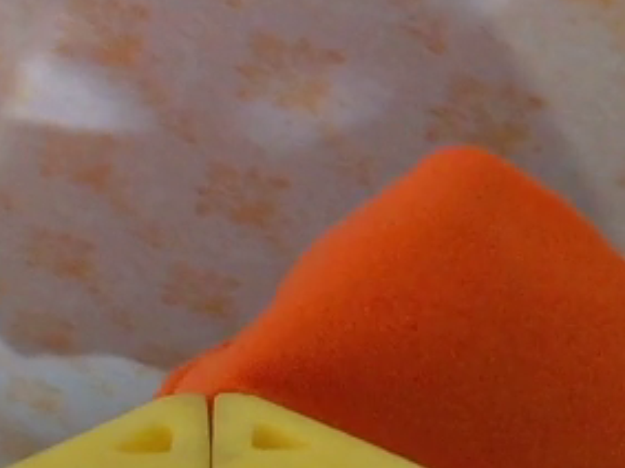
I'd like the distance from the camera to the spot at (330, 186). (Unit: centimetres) Around 46.3 cm.
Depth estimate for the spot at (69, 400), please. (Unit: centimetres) Around 68.2 cm.
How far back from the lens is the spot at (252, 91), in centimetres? Around 42.4 cm.
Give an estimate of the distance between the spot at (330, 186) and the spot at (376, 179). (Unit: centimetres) Around 2.5 cm.
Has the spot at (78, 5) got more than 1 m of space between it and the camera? No.
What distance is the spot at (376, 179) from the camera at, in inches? Around 17.9 in.
